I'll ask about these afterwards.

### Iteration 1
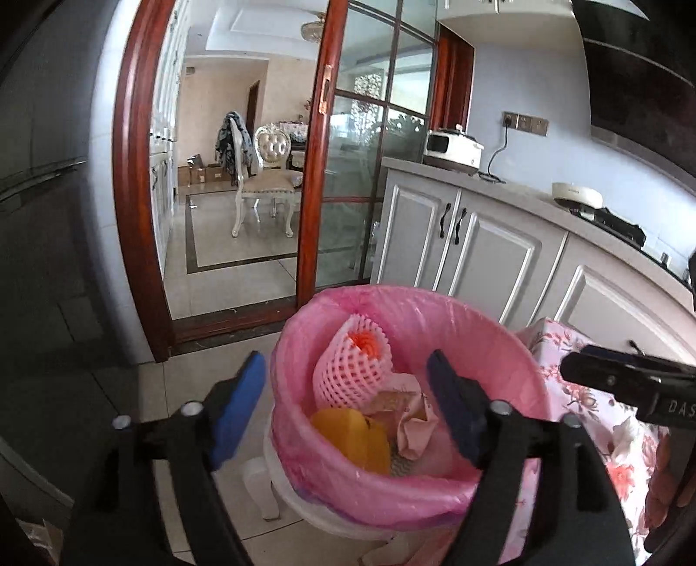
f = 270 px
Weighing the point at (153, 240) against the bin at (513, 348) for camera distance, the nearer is the bin at (513, 348).

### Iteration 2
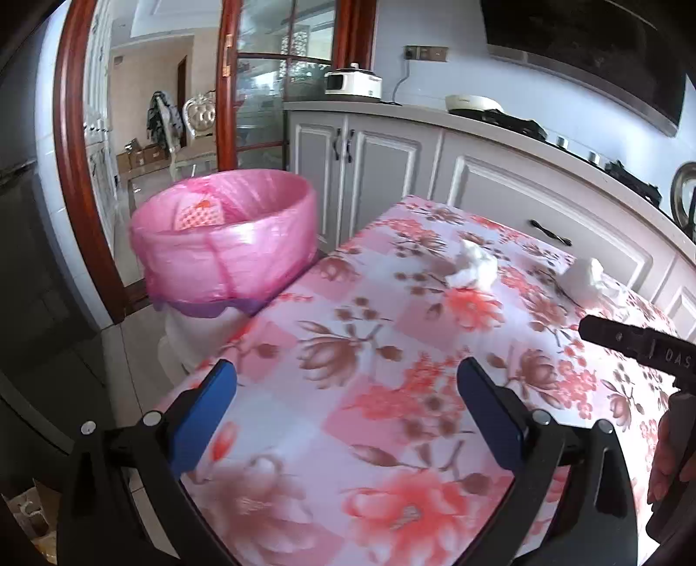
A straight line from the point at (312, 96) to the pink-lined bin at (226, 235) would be 147.4 cm long.
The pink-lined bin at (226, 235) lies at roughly 21.4 cm from the camera.

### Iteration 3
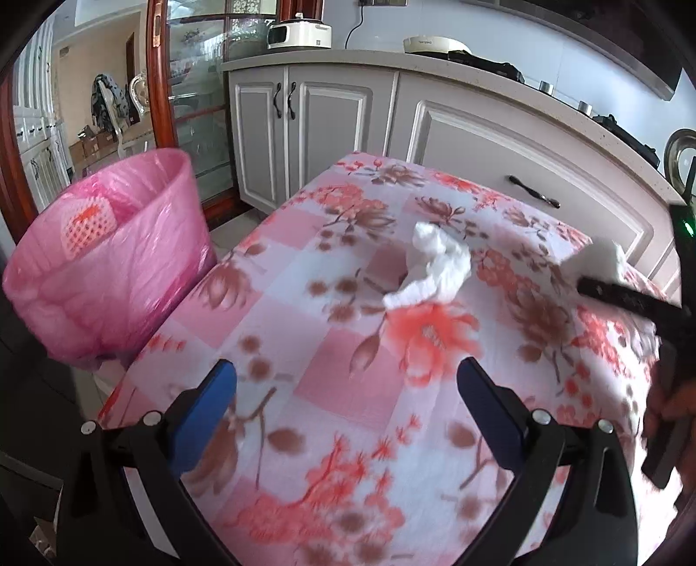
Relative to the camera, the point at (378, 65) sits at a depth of 46.7 cm.
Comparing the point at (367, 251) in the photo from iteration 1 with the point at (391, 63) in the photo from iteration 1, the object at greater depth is the point at (367, 251) in the photo from iteration 1.
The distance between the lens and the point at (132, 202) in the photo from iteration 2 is 217.1 cm.
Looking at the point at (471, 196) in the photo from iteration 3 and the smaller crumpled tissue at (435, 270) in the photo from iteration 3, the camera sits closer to the smaller crumpled tissue at (435, 270) in the photo from iteration 3.
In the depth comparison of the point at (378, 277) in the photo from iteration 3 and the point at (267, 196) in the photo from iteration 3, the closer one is the point at (378, 277) in the photo from iteration 3.
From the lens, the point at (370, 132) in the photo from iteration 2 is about 80.7 cm away.
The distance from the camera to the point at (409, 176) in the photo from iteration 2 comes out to 78.6 cm.
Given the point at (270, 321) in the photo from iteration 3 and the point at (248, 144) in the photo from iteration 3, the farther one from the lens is the point at (248, 144) in the photo from iteration 3.
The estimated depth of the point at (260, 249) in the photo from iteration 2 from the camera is 23.8 cm.
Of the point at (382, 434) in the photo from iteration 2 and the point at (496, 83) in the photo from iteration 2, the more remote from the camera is the point at (496, 83) in the photo from iteration 2.
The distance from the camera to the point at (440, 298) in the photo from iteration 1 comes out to 29.8 cm.
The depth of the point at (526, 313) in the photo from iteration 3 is 19.7 cm.
